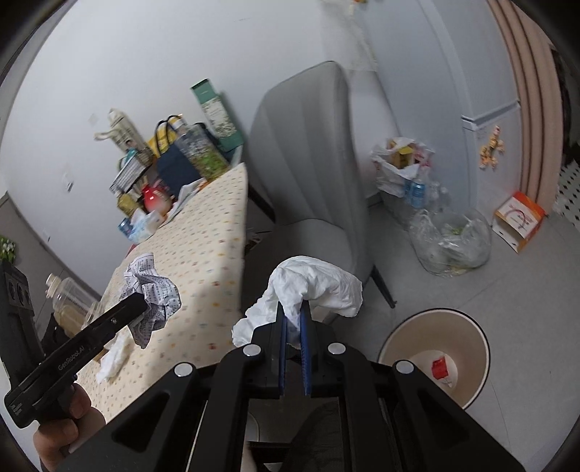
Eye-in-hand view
the camera and the surface at x=237, y=342 more than 18 cm apart?
No.
Which one's nearer, the surface at x=211, y=110 or the surface at x=309, y=294?
The surface at x=309, y=294.
How far is the surface at x=309, y=294 to the surface at x=409, y=354?
56.9 cm.
For the surface at x=218, y=221 and the surface at x=203, y=93, which is farther from the camera?
The surface at x=203, y=93.
From where the camera stands, is the surface at x=395, y=93 or the surface at x=409, y=354 closer?
The surface at x=409, y=354.
